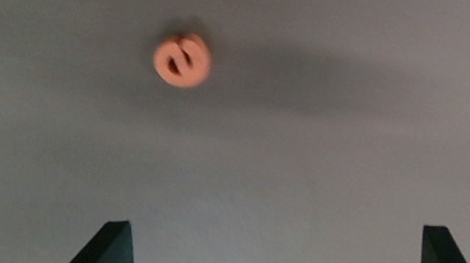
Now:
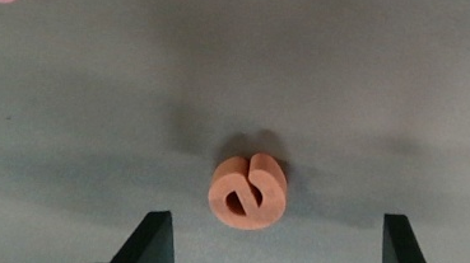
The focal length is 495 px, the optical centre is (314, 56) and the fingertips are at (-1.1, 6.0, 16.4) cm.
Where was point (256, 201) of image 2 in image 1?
[188, 65]
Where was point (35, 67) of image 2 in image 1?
out of view
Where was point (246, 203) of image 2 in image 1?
[181, 66]
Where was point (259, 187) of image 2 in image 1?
[190, 55]
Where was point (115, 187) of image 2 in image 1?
[87, 57]
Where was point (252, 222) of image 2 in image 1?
[185, 81]
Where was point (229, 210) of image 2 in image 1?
[168, 70]
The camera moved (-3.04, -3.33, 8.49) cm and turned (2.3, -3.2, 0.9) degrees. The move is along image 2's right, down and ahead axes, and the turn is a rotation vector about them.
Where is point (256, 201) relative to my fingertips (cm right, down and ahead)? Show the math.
Same point in image 1: (188, 65)
Lens distortion: small
Without the rotation = (188, 65) rotated by (-2.3, 3.2, -0.9) degrees = (217, 86)
Disparity in y = 86 - 201 = -115 px
Pixels from centre = 86 - 56 = 30 px
Depth = (focal length * move down - pixels from centre * move ahead) / disparity = (495 * (-3.33) - 30 * 8.49) / (-115) = (-1648.35 - 254.7) / (-115) = -1903.05 / (-115) = 16.5 cm
Right of the camera = (x - centre x) * depth / focal length = (256 - 314) * 16.5 / 495 = -1.9 cm
Down from the camera = (y - centre y) * depth / focal length = (201 - 56) * 16.5 / 495 = 4.8 cm
From the fingertips = (right, down, depth) - fingertips = (-1.9, 4.8, 16.5) - (-1.1, 6.0, 16.4) = (-0.8, -1.2, 0.1) cm
Between the fingers? maybe
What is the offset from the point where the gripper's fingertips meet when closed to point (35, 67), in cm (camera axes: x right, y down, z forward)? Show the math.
Same point in image 1: out of view, so can't triangulate
Depth: about 14.6 cm
Right of the camera = (x - centre x) * depth / focal length = (35 - 314) * 14.6 / 495 = -8.2 cm
Down from the camera = (y - centre y) * depth / focal length = (67 - 56) * 14.6 / 495 = 0.3 cm
From the fingertips = (right, down, depth) - fingertips = (-8.2, 0.3, 14.6) - (-1.1, 6.0, 16.4) = (-7.1, -5.7, -1.8) cm
Between the fingers? no
